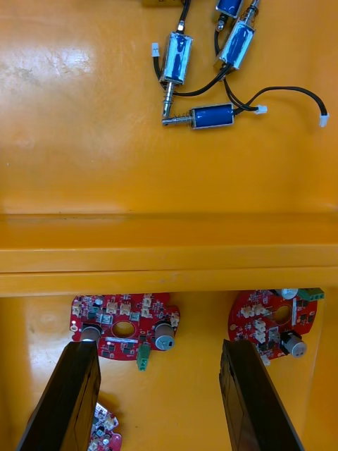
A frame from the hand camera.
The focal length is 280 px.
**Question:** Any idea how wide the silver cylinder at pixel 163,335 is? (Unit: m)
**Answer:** Approximately 0.015 metres

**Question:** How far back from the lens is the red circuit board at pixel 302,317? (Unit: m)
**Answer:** Approximately 0.255 metres

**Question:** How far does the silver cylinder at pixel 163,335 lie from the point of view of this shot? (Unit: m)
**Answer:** Approximately 0.225 metres

